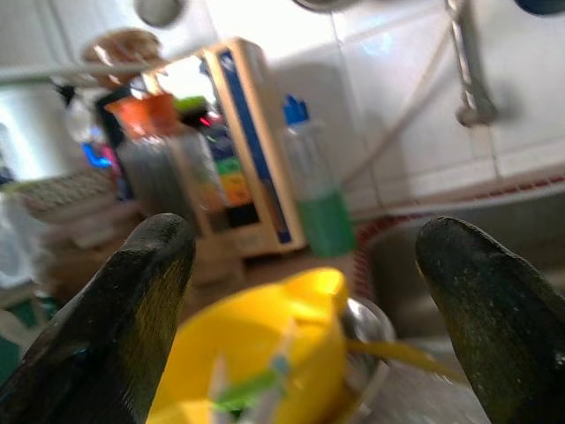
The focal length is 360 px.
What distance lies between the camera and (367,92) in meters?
0.559

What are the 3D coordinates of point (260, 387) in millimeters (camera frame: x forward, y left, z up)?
(164, 12, -82)

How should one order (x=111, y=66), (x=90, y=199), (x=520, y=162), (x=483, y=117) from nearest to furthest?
(x=90, y=199) → (x=111, y=66) → (x=483, y=117) → (x=520, y=162)

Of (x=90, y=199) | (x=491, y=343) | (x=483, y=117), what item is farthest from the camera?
(x=483, y=117)

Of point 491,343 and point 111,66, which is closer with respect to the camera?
point 491,343

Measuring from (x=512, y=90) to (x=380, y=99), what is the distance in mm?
191

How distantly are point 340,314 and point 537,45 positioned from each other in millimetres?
527

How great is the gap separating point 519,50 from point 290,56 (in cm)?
33.4

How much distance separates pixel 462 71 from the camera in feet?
1.669

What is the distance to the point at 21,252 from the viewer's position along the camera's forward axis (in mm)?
397

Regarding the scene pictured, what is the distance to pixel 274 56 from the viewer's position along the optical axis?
574 millimetres

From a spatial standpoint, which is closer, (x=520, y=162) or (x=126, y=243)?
(x=126, y=243)

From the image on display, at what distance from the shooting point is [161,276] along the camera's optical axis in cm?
7.3

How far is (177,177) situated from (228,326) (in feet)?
0.731

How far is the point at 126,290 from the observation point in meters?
0.064

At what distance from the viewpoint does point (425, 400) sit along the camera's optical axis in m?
0.184

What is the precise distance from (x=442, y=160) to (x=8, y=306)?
0.575 metres

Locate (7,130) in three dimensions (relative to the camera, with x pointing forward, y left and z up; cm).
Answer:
(49.4, 38.9, 11.3)

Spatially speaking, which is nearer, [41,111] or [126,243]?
[126,243]

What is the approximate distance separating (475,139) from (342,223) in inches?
10.89

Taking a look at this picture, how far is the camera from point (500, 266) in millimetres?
69

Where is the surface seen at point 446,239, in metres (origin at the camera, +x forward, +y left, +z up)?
(0.085, -0.039, -0.007)

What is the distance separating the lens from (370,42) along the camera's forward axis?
1.777 feet
